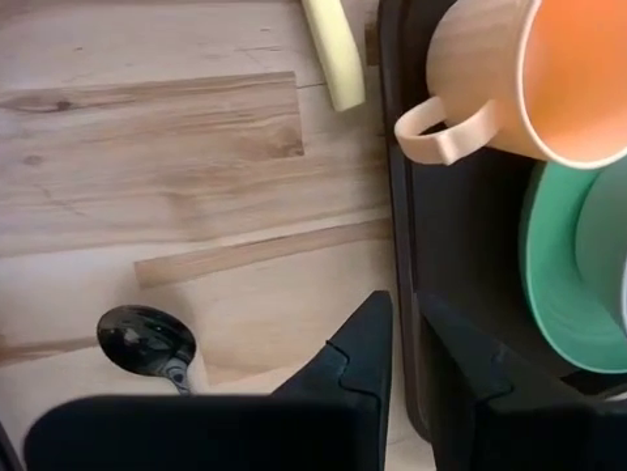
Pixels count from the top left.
Operator: If this photo were printed on thin paper and viewed from the printed side, on which side would the handle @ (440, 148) be: right or left?
a: left b: right
Robot: b
Operator: Which side edge of the image is the tray @ (456, 224) close to, right or left?
a: left b: right
Robot: b
Operator: Is the strip of image to the left of the handle wider than the strip to its right?
a: no b: yes
Robot: b
